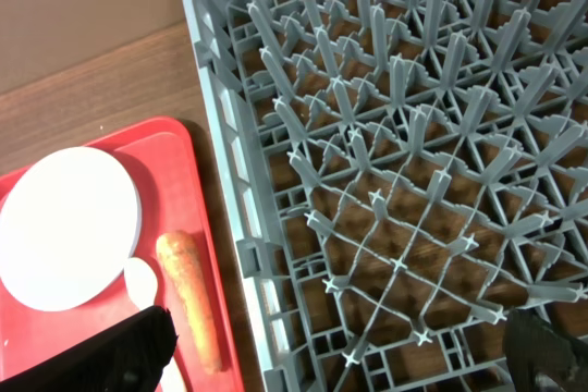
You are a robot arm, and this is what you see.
Query: Is the gripper's right side, from the camera's view, the side facing the carrot?
Result: no
Query: Compared with the left side of the image, does the right side show less or more of the carrot?
Result: less
